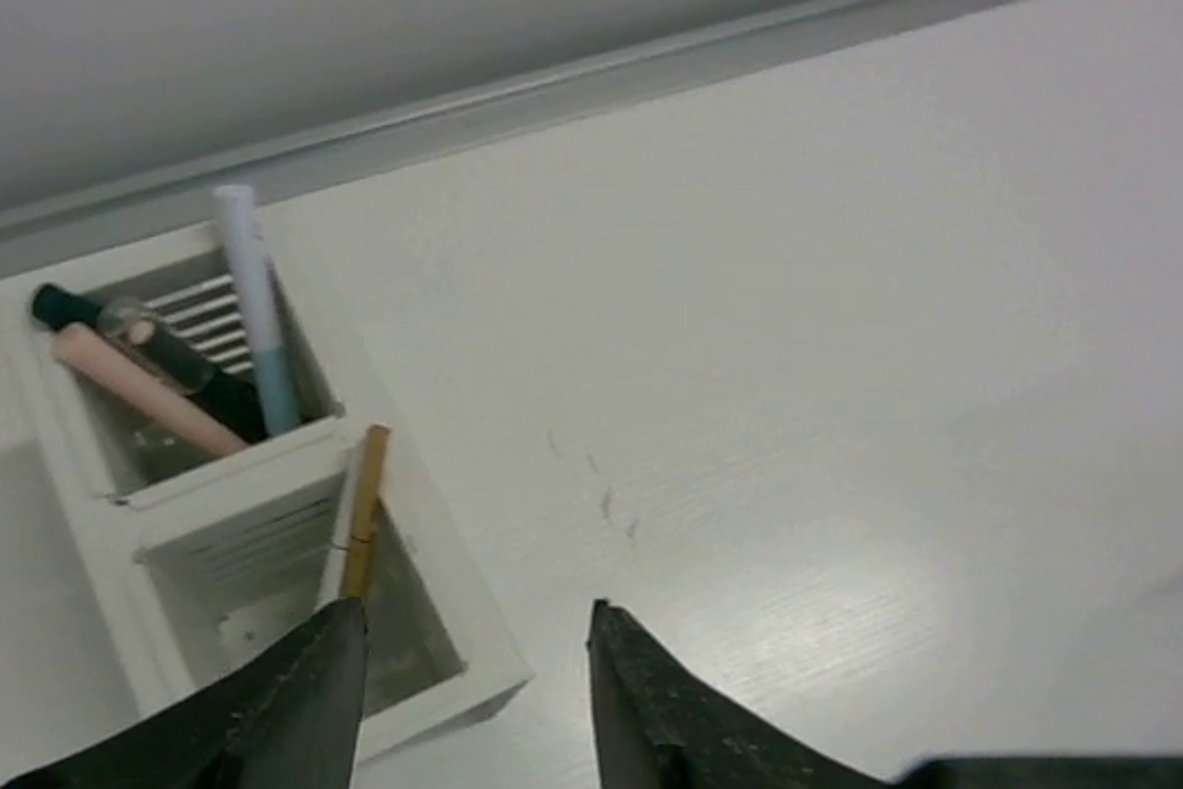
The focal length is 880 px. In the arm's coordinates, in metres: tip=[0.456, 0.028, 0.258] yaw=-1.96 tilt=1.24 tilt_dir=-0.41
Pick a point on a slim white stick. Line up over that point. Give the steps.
Slim white stick: at (332, 580)
Where the gripper would land: (473, 717)
Offset right in the image ~ -0.048 m
Offset up in the image ~ 0.049 m
Image right, in the arm's axes = (cos(yaw), sin(yaw)) = (cos(-1.96), sin(-1.96)) = (-0.379, -0.925)
Image up, in the arm's axes = (-sin(yaw), cos(yaw)) = (0.925, -0.379)
Move = offset right * image right + offset up * image up = -0.048 * (-0.379, -0.925) + 0.049 * (0.925, -0.379) = (0.064, 0.026) m
New position = tip + move = (0.456, 0.028) + (0.064, 0.026) = (0.520, 0.054) m
Distance to move = sqrt(0.064**2 + 0.026**2) = 0.069 m
Lined up already (within 0.02 m)? 0.069 >= 0.02, so no
